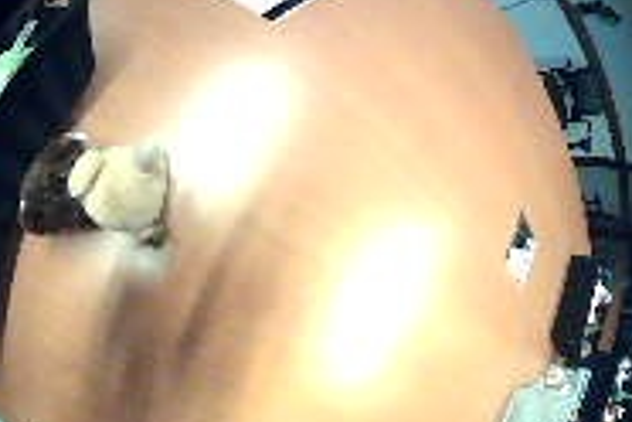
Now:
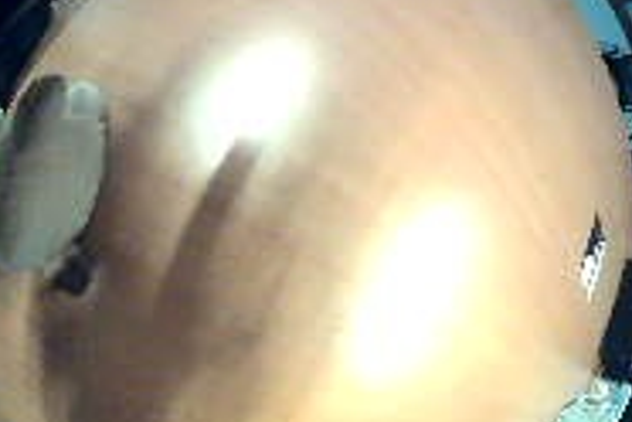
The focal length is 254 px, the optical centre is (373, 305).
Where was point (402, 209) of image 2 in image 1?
[338, 213]
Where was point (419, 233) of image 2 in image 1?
[350, 228]
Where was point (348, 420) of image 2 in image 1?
[307, 353]
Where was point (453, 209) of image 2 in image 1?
[374, 213]
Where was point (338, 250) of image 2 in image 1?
[298, 237]
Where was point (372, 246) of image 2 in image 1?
[319, 235]
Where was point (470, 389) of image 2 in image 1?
[404, 347]
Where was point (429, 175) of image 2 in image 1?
[356, 192]
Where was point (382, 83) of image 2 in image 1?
[325, 137]
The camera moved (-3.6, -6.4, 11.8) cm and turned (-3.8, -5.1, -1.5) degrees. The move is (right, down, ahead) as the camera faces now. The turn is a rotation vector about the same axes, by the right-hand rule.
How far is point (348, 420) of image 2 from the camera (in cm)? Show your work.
Same point in image 1: (307, 353)
Lens distortion: too large to triangulate
Depth by eye ≈ 21.7 cm
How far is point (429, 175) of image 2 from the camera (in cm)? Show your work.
Same point in image 1: (356, 192)
Lens distortion: too large to triangulate
Depth by eye ≈ 18.9 cm
